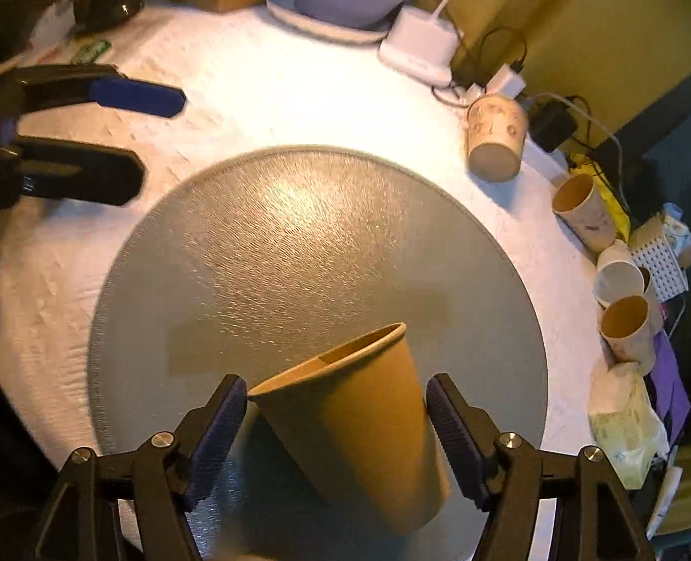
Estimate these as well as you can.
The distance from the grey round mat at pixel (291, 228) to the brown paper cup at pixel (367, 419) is 126 millimeters.
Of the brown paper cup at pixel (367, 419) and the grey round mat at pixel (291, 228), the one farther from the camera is the grey round mat.
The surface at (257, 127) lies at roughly 212 millimeters from the camera.
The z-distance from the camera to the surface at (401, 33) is 313 millimeters.
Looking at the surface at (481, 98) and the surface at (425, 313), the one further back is the surface at (481, 98).
